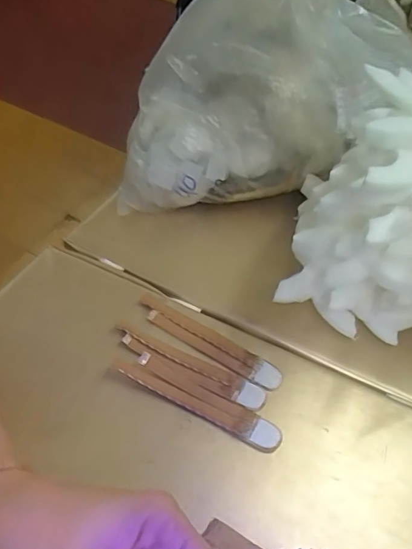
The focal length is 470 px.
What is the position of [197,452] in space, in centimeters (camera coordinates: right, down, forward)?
(-0.7, 14.7, 38.2)

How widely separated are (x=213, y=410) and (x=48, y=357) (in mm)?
151

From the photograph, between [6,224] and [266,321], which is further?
[6,224]

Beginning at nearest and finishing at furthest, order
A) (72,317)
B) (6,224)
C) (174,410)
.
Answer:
1. (174,410)
2. (72,317)
3. (6,224)

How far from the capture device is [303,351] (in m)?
0.457

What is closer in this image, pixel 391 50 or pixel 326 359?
pixel 326 359

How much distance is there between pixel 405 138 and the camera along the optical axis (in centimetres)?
39.9

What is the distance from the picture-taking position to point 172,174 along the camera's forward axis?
0.535 meters

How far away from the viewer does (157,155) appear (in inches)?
20.92

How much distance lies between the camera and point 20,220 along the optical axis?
1612 millimetres

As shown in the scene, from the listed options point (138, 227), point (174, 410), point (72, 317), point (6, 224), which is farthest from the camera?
point (6, 224)

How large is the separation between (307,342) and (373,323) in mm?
69

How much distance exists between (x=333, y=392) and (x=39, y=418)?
0.852 feet

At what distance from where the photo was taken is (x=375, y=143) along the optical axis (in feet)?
1.312

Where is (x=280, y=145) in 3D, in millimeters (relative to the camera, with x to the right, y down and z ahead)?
(83, -142, 534)

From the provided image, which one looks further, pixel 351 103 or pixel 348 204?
pixel 351 103

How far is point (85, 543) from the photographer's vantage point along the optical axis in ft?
0.634

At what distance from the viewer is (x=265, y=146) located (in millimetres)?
531

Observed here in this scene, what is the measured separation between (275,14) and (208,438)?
401 millimetres

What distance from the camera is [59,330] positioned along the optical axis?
17.10 inches

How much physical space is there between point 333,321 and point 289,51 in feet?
0.923

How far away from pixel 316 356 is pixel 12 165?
1.530 meters

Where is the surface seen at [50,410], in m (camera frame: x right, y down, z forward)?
(-0.129, 0.114, 0.393)
